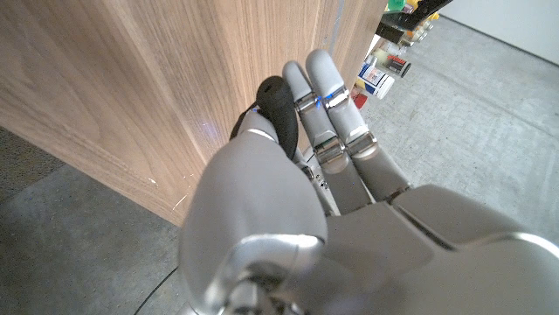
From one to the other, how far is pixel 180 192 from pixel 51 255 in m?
0.983

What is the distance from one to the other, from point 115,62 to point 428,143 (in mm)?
1385

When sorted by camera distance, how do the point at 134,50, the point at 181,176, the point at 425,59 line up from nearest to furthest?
the point at 134,50 → the point at 181,176 → the point at 425,59

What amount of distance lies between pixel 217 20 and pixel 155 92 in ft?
0.324

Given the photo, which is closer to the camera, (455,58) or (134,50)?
(134,50)

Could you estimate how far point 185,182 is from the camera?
336 mm

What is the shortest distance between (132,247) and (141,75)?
937 mm

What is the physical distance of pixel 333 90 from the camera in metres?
0.109

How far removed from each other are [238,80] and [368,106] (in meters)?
1.169

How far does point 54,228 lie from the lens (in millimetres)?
872

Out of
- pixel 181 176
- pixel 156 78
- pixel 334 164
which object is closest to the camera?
pixel 334 164

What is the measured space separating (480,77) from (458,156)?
2.599 ft

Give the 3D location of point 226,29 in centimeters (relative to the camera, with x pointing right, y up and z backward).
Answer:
(-6.3, 14.8, -22.6)

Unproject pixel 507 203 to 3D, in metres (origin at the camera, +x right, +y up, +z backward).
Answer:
(1.137, -0.167, -0.971)

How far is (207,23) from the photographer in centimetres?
20.6

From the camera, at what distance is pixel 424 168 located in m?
1.047

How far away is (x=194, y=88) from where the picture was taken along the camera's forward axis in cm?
24.0

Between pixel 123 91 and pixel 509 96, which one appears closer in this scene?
pixel 123 91

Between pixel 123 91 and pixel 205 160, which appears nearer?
pixel 123 91

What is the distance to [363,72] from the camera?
1036 millimetres

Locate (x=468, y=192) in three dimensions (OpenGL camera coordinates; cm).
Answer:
(96.3, -12.1, -99.0)

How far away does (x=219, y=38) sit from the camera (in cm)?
22.7

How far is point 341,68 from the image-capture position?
567 mm
